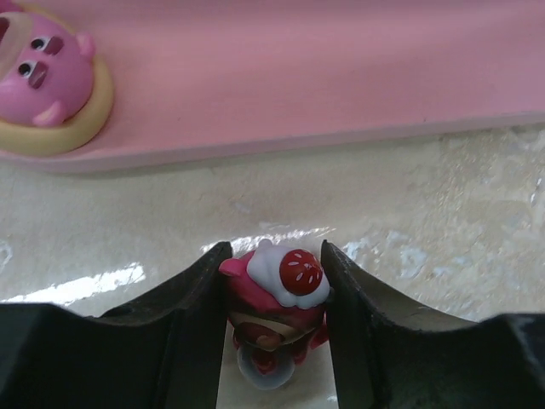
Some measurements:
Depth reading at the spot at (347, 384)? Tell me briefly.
The camera is 0.096 meters from the spot at (347, 384).
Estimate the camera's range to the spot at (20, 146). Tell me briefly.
Approximately 0.120 meters.
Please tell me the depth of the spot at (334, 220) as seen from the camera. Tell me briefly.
Somewhere near 0.166 meters.
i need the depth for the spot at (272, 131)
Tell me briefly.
Roughly 0.141 meters.
